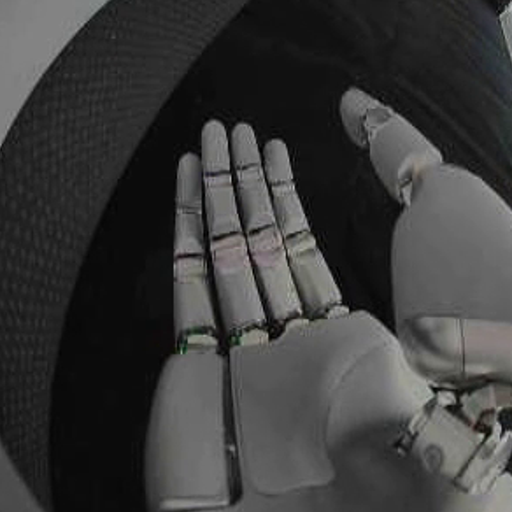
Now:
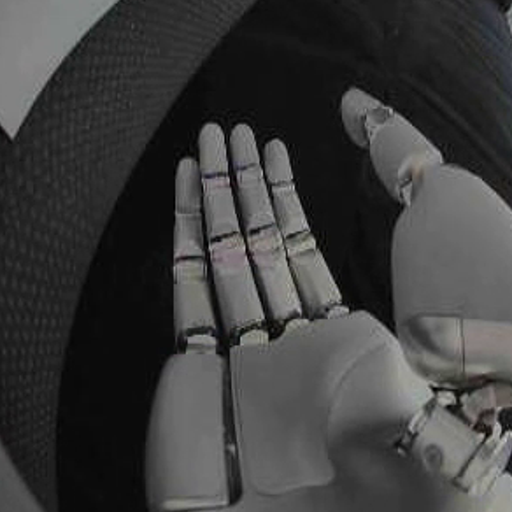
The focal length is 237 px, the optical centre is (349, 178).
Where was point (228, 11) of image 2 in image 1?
[216, 14]
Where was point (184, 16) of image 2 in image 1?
[170, 20]
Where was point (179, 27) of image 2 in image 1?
[164, 31]
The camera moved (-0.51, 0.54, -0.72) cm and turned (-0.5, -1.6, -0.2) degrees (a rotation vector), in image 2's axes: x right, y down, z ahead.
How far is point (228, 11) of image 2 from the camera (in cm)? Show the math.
Same point in image 1: (216, 14)
Lens distortion: too large to triangulate
Estimated depth ~ 29.2 cm
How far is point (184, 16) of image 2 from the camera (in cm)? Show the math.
Same point in image 1: (170, 20)
Lens distortion: too large to triangulate
Estimated depth ~ 19.8 cm
